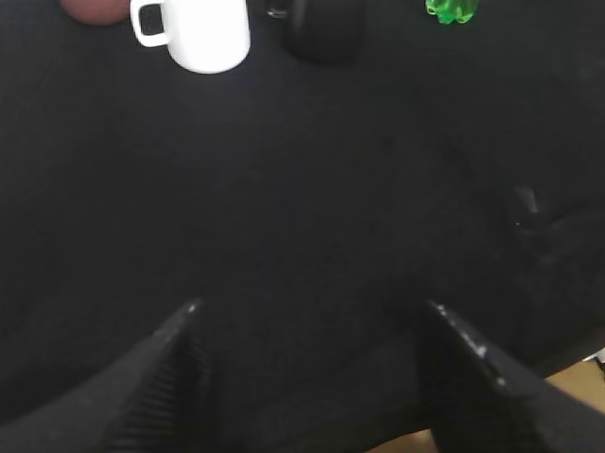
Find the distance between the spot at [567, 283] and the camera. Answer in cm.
36.8
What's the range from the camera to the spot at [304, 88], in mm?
480
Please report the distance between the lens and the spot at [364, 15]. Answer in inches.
19.2
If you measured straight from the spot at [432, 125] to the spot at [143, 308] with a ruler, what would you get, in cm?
31.0
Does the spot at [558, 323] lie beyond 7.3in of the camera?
yes
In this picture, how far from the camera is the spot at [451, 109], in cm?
47.1
